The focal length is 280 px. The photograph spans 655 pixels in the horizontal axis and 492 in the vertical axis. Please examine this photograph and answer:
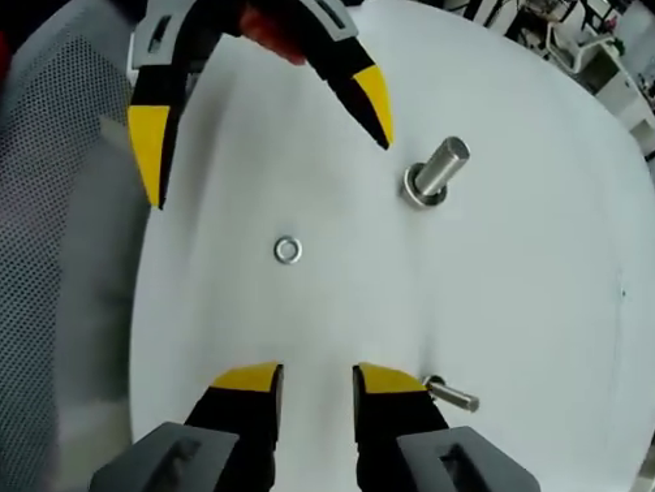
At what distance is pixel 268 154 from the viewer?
20.5cm

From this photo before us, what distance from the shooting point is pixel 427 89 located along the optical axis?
247 millimetres

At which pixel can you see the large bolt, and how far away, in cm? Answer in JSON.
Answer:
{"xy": [436, 171], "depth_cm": 16.4}

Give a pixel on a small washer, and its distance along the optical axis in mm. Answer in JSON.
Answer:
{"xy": [288, 249], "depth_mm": 187}

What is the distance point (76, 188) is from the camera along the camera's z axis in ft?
0.480

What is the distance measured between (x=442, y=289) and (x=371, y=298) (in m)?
0.056

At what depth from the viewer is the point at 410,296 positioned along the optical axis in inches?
7.42

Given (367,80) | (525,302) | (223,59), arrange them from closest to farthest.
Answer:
(367,80) → (525,302) → (223,59)

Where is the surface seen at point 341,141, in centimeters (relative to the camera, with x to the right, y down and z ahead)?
(1.3, -8.6, 21.5)

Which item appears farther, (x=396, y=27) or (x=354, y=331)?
(x=396, y=27)

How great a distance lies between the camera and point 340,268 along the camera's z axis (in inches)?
7.40

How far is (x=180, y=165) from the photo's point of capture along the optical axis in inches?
7.70

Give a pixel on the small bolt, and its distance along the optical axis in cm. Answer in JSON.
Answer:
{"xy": [451, 397], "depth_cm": 13.5}

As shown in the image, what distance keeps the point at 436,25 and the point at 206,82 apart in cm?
35.0

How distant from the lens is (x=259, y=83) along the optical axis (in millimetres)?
225

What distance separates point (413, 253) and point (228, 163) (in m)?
0.157

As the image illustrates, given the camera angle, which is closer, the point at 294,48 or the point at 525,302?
the point at 294,48

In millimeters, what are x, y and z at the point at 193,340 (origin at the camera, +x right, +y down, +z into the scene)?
(-90, 65, 164)

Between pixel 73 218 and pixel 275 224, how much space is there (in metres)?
0.164

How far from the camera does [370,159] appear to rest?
21.3 centimetres
